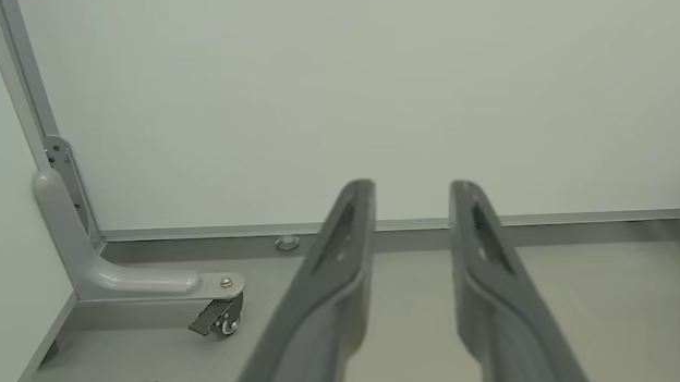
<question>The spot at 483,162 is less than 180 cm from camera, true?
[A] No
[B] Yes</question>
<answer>[B] Yes</answer>
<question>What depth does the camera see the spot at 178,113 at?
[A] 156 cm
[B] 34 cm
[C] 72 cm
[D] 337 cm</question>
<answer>[C] 72 cm</answer>
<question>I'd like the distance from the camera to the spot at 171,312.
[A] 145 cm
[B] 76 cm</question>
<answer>[B] 76 cm</answer>
